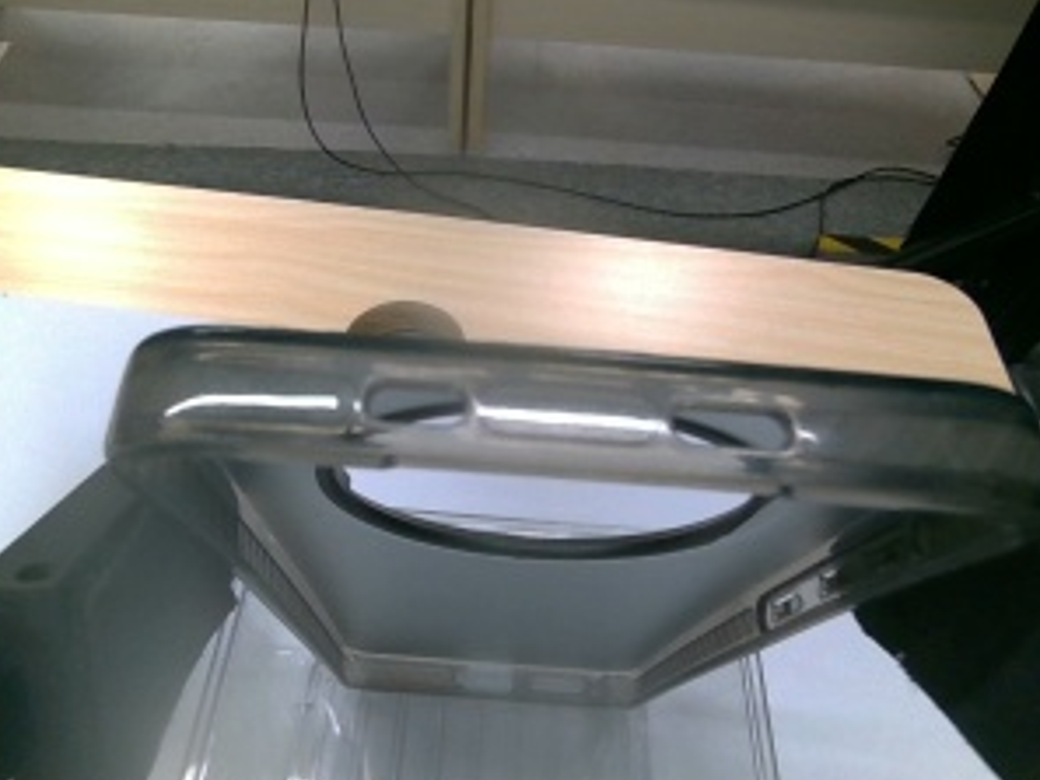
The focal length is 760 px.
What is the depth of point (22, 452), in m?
0.248
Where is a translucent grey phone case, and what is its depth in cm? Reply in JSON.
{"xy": [884, 470], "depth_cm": 5.6}
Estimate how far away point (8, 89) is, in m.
1.633
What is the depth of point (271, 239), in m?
0.349
